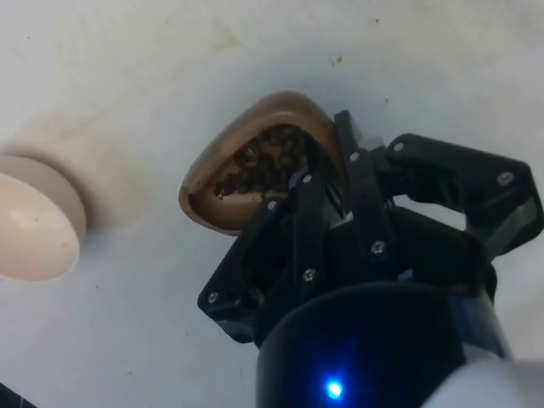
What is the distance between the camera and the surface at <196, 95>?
37.7cm or so.
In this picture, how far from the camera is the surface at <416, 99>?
The surface at <416, 99> sits about 35.6cm away.
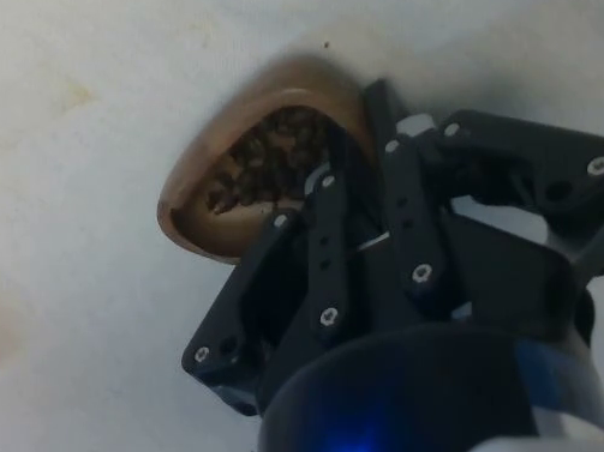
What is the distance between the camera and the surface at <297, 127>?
25.7cm or so.
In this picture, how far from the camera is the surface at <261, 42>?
The surface at <261, 42> sits about 25.1cm away.
